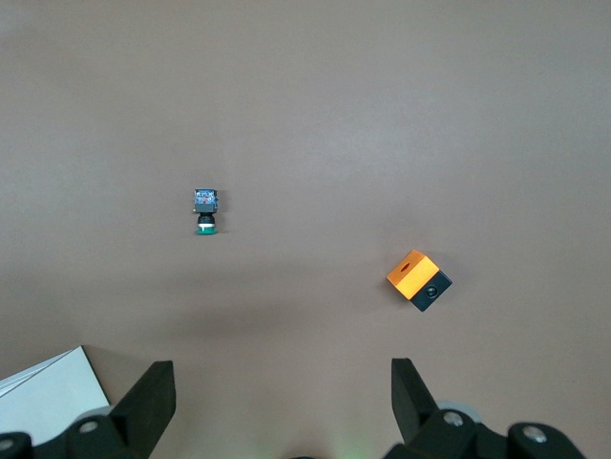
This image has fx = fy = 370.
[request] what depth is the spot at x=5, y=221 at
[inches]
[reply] ~26.6 in
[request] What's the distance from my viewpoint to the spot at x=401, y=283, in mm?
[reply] ~603 mm
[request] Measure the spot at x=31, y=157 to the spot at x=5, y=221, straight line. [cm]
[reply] ~13.0 cm
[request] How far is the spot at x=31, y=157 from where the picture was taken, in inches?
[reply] ~26.2 in
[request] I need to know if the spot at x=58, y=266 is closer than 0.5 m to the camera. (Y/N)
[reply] N
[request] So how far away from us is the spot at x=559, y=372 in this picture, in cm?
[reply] ~69.3 cm
